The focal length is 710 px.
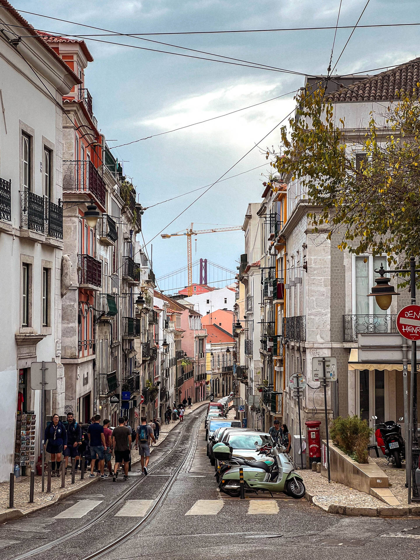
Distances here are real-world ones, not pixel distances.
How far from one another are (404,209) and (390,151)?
3.95 ft

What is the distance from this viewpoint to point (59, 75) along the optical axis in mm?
20250

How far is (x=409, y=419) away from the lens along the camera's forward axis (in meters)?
12.4

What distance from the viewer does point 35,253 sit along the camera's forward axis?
18875 mm

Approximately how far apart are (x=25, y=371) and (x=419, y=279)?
10.0 meters

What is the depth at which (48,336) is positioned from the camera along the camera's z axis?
20.2 meters

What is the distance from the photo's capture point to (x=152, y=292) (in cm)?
6775

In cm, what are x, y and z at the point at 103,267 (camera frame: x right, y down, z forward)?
(-550, -65, 3666)

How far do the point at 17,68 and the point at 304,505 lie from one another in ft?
40.1

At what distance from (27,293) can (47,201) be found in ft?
8.59

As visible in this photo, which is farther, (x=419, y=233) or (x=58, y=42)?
(x=58, y=42)

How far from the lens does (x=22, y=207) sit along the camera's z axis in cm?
1772

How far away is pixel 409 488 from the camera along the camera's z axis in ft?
38.7

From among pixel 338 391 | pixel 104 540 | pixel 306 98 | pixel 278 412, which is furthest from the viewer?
pixel 278 412

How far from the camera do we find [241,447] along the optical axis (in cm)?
2019

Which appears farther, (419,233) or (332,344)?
(332,344)

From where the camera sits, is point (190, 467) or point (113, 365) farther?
point (113, 365)

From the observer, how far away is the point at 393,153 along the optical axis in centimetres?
1383

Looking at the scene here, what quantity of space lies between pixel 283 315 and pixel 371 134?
2300 cm

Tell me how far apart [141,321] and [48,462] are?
40.4 metres

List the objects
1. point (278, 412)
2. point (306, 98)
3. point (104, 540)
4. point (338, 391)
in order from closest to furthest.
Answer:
point (104, 540), point (306, 98), point (338, 391), point (278, 412)

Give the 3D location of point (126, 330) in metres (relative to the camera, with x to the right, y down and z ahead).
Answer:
(-5.43, 3.27, 46.19)

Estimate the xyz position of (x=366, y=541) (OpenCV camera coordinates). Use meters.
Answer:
(2.04, 3.40, 9.26)
